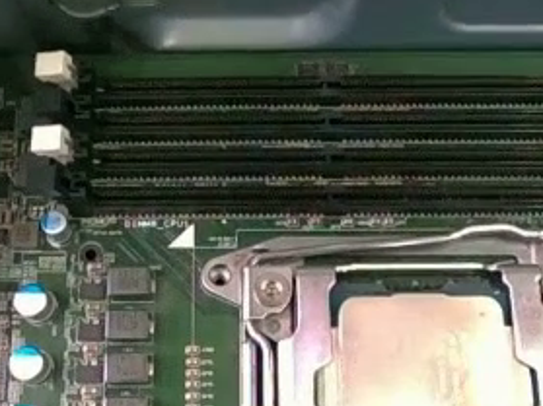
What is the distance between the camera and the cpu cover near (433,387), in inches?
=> 6.9 in
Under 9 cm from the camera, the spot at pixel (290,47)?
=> No
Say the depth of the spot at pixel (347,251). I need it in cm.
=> 18.9 cm
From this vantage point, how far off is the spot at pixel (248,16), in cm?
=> 20.4 cm
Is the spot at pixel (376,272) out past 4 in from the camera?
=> Yes
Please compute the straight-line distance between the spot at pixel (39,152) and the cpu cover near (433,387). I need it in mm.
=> 106 mm
